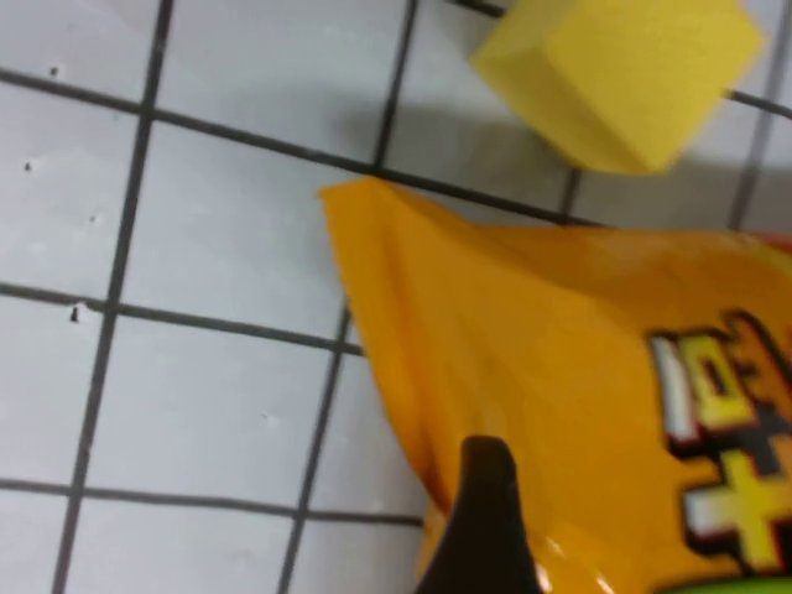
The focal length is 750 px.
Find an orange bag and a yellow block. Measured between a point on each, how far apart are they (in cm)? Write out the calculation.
Orange bag: pixel (623, 355), depth ~ 14.3 cm
Yellow block: pixel (620, 79), depth ~ 14.8 cm
Difference across the image ~ 5.4 cm
Depth difference = 14.8 - 14.3 = 0.5 cm
Distance = sqrt(difference across the image**2 + depth difference**2) = sqrt(5.4**2 + 0.5**2) = 5.4 cm
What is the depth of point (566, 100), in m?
0.155
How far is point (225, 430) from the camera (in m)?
0.172
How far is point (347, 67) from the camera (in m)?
0.167
